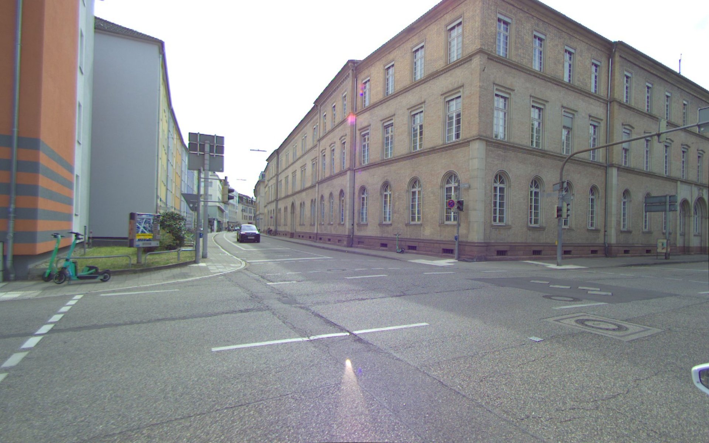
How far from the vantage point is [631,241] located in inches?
1015

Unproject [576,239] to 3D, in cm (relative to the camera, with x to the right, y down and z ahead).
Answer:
(1381, 92, 2288)

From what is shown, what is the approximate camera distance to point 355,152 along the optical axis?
92.6ft

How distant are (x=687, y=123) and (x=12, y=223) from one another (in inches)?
864

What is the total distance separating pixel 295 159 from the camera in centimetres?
4790

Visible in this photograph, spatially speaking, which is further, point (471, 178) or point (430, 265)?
point (471, 178)

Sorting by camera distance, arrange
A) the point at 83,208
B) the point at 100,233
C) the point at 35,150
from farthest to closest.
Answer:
the point at 100,233, the point at 83,208, the point at 35,150

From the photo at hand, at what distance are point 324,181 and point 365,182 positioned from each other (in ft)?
27.5

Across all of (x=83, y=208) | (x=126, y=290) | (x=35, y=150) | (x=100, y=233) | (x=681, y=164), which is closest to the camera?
(x=126, y=290)

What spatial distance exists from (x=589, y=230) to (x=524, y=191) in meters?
7.18

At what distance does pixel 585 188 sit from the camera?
23.3 meters

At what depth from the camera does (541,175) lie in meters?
21.0

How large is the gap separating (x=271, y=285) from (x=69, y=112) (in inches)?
431

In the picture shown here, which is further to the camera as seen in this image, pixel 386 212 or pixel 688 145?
pixel 688 145

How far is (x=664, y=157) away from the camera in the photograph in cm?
2905

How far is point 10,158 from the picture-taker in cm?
876

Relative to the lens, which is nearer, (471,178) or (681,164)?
(471,178)

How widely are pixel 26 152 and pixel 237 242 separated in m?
19.9

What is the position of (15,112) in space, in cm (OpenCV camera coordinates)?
(-839, -263, 892)

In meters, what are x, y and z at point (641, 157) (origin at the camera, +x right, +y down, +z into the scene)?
(21.52, -4.82, 27.50)

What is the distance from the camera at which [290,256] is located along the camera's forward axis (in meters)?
17.7

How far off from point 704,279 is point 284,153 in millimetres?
50784

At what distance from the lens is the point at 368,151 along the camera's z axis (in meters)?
26.5
